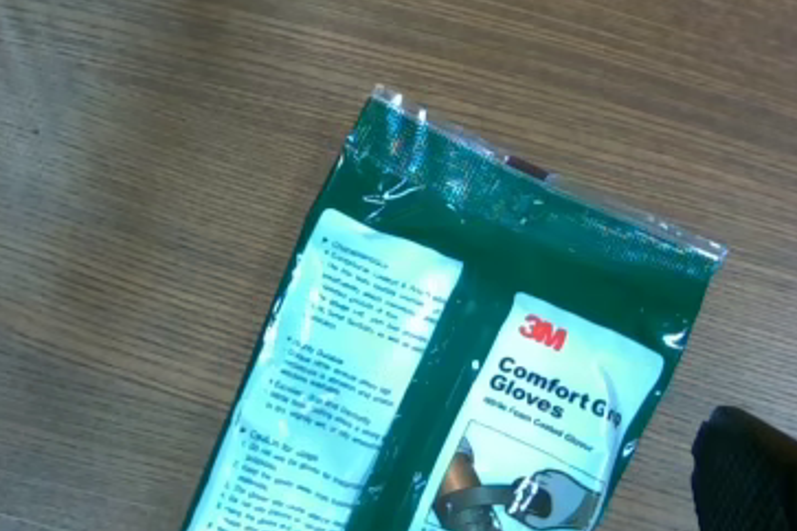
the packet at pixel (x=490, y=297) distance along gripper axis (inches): 5.2
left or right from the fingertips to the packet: right
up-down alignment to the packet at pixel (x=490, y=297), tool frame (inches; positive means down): 2.5
